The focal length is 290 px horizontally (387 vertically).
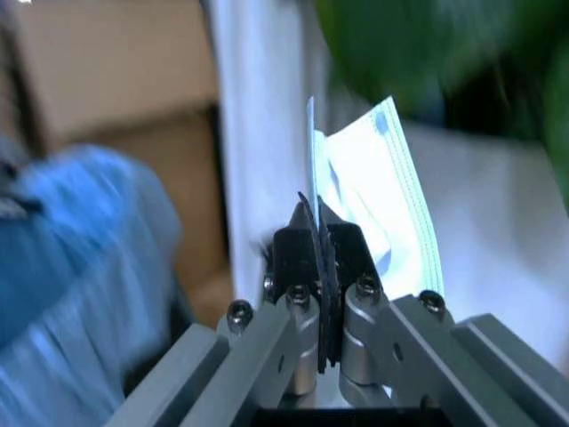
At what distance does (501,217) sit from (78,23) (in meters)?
0.656

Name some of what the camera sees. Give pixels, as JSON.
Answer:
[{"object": "pale face mask", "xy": [377, 182]}]

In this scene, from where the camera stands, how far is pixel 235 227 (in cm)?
67.1

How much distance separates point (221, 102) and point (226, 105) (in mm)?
20

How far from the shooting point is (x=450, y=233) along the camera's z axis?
1.137ft

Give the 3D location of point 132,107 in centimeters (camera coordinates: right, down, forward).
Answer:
(-27.8, -15.2, 53.4)

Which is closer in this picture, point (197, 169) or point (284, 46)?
point (284, 46)

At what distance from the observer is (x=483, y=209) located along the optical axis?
317mm

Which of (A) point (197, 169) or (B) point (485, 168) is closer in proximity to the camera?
(B) point (485, 168)

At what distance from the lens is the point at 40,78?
45.2cm

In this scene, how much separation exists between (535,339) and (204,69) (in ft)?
2.107

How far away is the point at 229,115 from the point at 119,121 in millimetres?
203

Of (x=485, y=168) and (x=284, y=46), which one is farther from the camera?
(x=284, y=46)

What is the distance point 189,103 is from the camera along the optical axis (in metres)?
0.597

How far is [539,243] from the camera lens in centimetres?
29.5

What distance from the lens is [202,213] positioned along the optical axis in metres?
0.736

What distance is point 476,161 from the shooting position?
1.031 feet

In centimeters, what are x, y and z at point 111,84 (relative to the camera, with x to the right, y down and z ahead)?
(-30.7, -17.7, 51.4)
